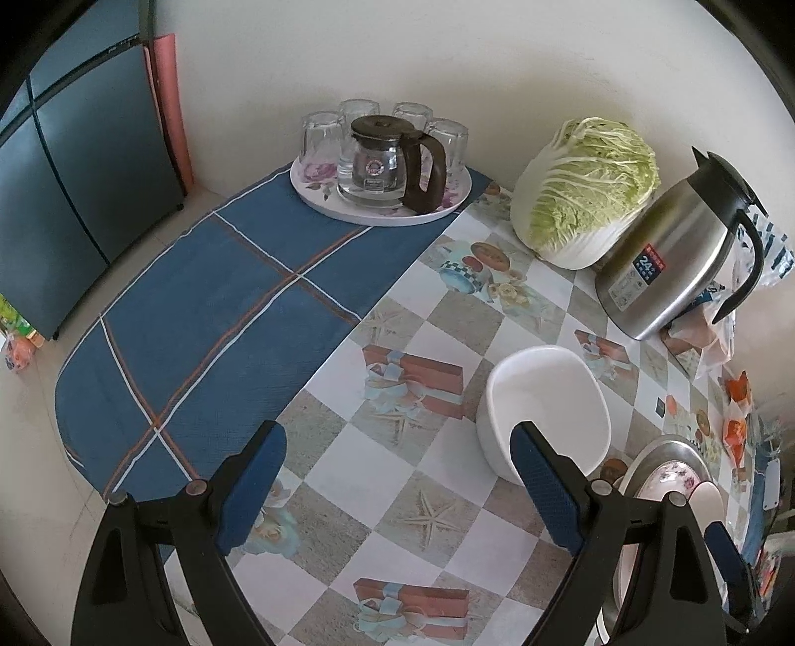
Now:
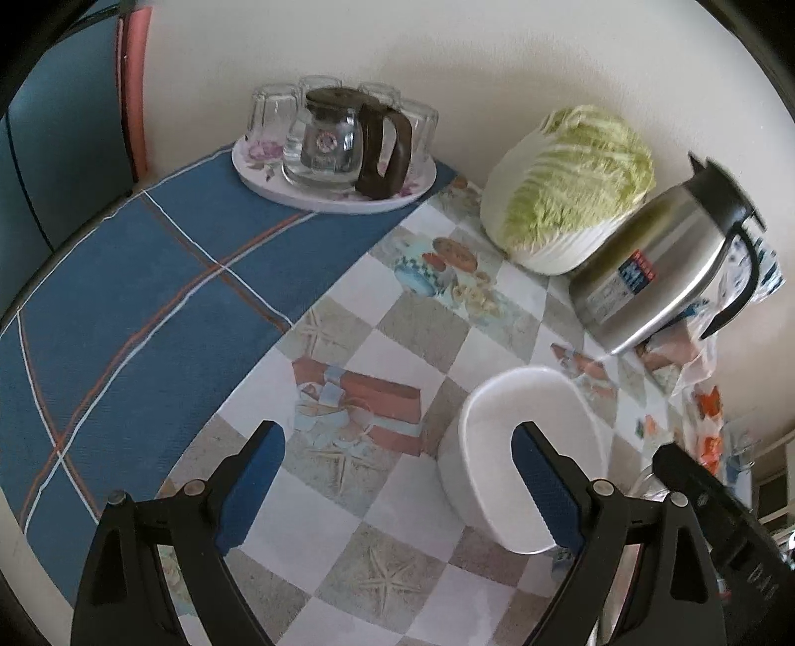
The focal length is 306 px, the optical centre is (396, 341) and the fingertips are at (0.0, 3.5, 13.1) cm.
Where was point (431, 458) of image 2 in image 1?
[470, 421]
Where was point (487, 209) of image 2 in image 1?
[515, 215]
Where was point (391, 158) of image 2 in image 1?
[430, 177]
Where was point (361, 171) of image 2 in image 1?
[406, 188]
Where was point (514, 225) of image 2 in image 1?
[538, 229]
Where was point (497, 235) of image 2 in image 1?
[526, 238]
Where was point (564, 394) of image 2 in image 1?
[576, 371]
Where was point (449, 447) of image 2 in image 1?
[483, 414]
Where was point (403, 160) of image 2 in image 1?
[440, 178]
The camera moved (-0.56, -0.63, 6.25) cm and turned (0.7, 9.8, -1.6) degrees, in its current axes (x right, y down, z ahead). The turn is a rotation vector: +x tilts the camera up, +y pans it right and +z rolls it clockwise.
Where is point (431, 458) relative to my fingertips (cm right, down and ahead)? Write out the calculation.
Match in image 1: (470, 421)
Lens distortion: small
Corrected for the turn = (470, 421) rotated by (-0.7, -9.8, 1.6) degrees = (414, 424)
Disparity in y = 424 - 458 = -34 px
Pixels from centre = 424 - 341 = 83 px
Depth = (focal length · move down - pixels from centre · move ahead) / disparity = (306 · (-0.63) - 83 · 6.25) / (-34) = (-192.78 - 518.75) / (-34) = -711.53 / (-34) = 20.9 cm
Right of the camera ≈ 2.5 cm
Down from the camera ≈ 8.5 cm
From the fingertips = (right, down, depth) - fingertips = (2.5, 8.5, 20.9) - (0.0, 3.5, 13.1) = (2.5, 5.0, 7.8) cm
Is that point where the fingertips would close? no
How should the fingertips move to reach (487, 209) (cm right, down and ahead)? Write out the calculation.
Match in image 1: (515, 215)
Lens distortion: too large to triangulate
Estimated depth ≈ 29.8 cm
Right of the camera ≈ 9.8 cm
Down from the camera ≈ -14.3 cm
From the fingertips = (right, down, depth) - fingertips = (9.8, -14.3, 29.8) - (0.0, 3.5, 13.1) = (9.8, -17.8, 16.7) cm
Is that point where the fingertips would close? no
